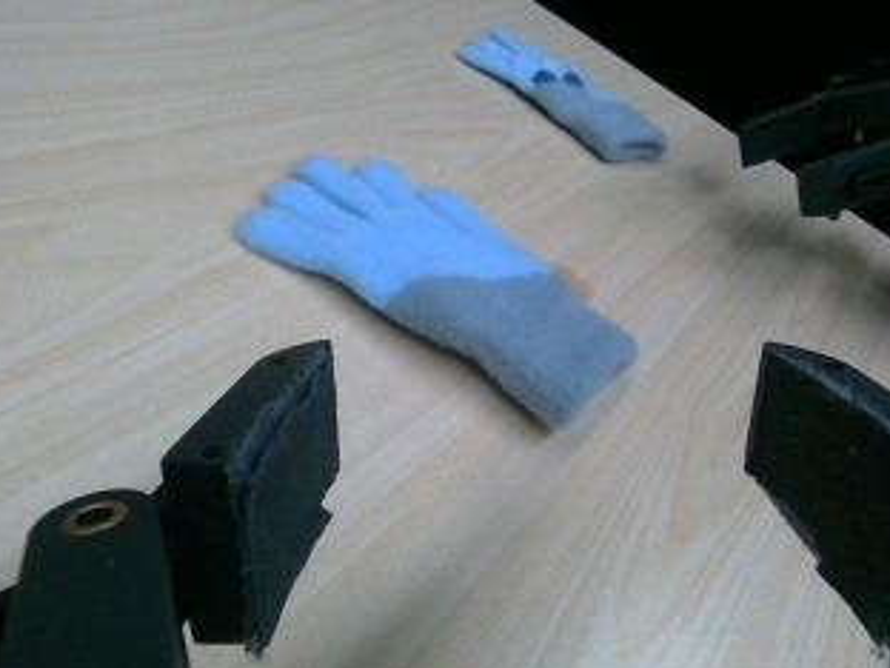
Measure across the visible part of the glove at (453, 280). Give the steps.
Actual size ≈ 13.0 cm
Opposite edges: (285, 180), (611, 374)
Size in pixels = √((611 − 285)² + (374 − 180)²) = 379 px
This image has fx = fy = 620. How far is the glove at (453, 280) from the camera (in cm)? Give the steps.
Distance from the camera = focal length × actual size ÷ size in pixels = 620 × 13.0 ÷ 379 = 21.3 cm
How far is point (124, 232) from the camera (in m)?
0.18
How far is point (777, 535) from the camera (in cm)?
19.7
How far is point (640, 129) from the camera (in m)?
0.35
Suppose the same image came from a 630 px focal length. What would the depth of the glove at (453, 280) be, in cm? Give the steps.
Distance from the camera = focal length × actual size ÷ size in pixels = 630 × 13.0 ÷ 379 = 21.6 cm
